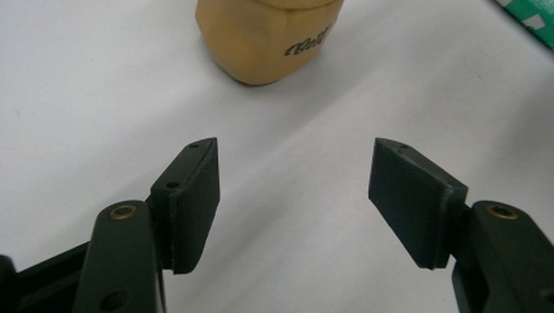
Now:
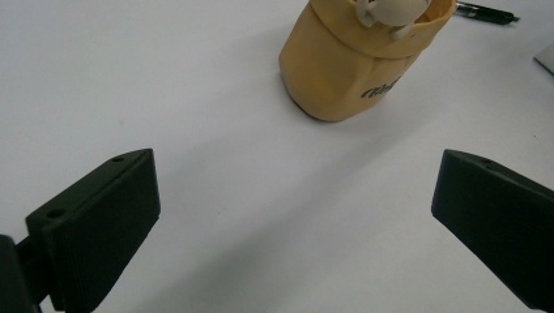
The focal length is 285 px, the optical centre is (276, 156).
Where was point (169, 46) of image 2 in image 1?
[66, 16]
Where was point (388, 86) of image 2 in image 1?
[315, 39]
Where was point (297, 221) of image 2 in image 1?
[230, 197]
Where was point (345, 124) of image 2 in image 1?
[279, 86]
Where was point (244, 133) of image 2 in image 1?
[166, 110]
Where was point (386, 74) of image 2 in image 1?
[306, 27]
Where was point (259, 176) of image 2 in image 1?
hidden
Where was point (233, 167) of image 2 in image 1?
[155, 149]
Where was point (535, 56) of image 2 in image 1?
out of view
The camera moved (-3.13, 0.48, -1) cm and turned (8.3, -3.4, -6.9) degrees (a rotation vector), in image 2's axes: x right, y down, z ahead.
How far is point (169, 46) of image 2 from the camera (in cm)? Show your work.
Same point in image 1: (66, 16)
Lens distortion: small
Without the rotation = (66, 16) rotated by (-8.3, 3.4, 6.9) degrees = (117, 48)
Disparity in x = 117 - 169 = -52 px
Pixels from centre = 117 - 276 = -159 px
Depth = (focal length · move right - pixels from centre · move ahead) / disparity = (285 · (-3.13) - (-159) · (-1)) / (-52) = (-892.05 - 159) / (-52) = -1051.05 / (-52) = 20.2 cm
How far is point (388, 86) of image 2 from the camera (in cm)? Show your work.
Same point in image 1: (315, 39)
Lens distortion: small
Without the rotation = (315, 39) rotated by (-8.3, 3.4, 6.9) degrees = (341, 90)
Disparity in x = 341 - 388 = -47 px
Pixels from centre = 341 - 276 = 65 px
Depth = (focal length · move right - pixels from centre · move ahead) / disparity = (285 · (-3.13) - 65 · (-1)) / (-47) = (-892.05 - (-65)) / (-47) = -827.05 / (-47) = 17.6 cm
